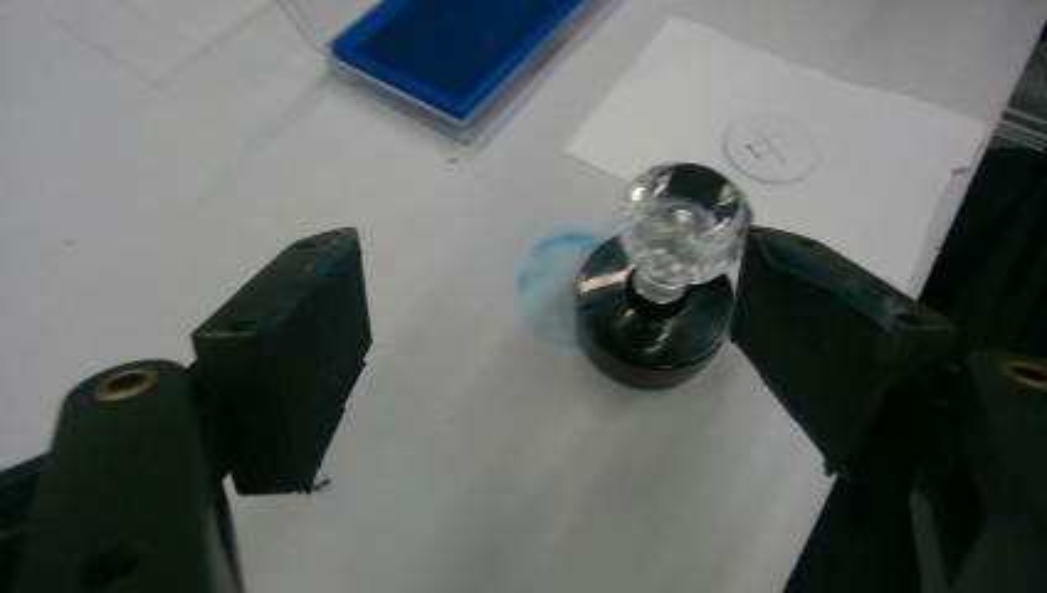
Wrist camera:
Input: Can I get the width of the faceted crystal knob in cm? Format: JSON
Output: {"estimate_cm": 3.3}
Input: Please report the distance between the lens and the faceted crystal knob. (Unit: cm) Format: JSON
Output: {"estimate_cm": 13.5}
